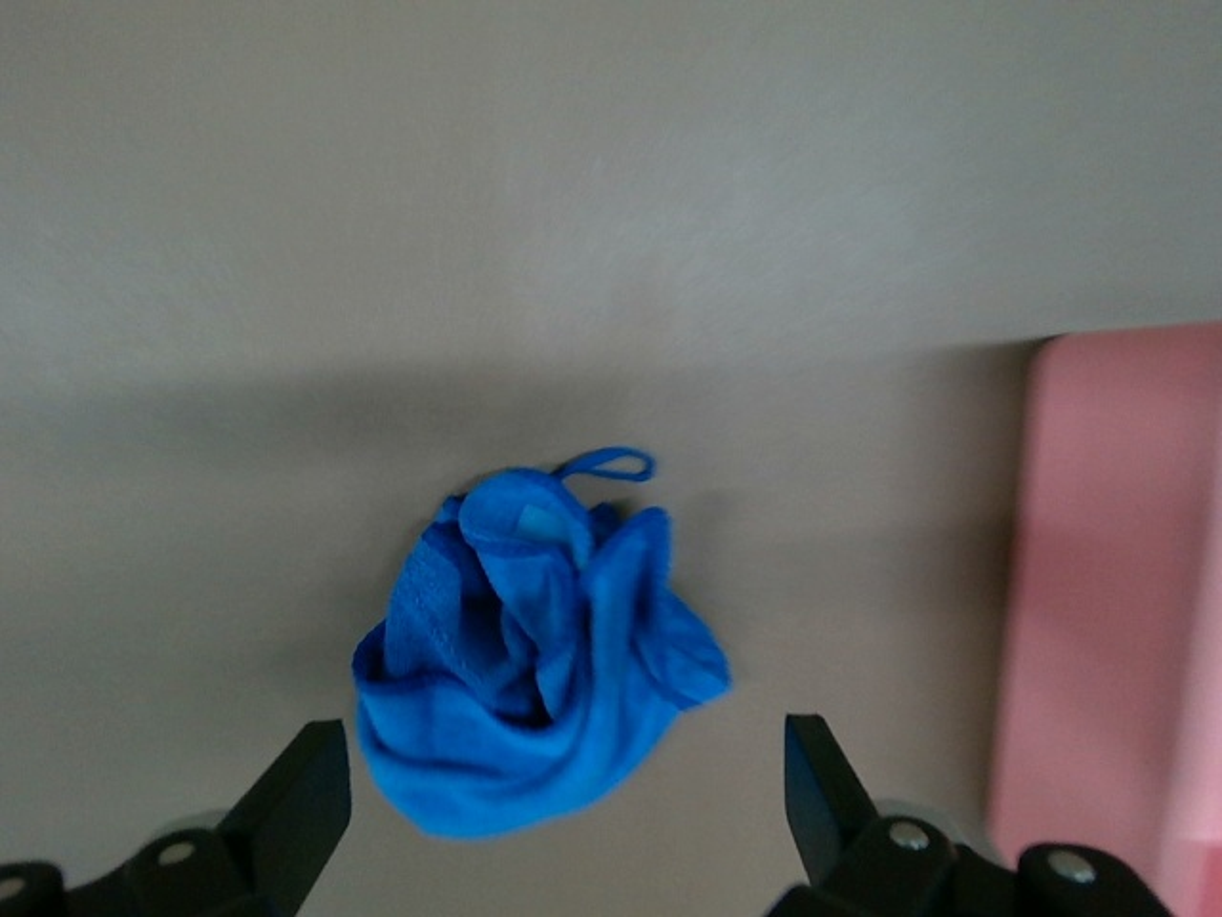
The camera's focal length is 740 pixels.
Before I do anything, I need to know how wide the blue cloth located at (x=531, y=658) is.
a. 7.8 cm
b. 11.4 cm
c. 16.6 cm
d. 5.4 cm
b
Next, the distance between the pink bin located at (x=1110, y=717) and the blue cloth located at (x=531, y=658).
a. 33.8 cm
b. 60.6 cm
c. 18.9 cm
c
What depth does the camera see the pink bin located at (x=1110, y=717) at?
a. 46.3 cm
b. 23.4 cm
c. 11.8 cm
b
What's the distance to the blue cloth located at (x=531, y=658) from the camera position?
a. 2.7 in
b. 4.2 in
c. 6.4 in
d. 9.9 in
d
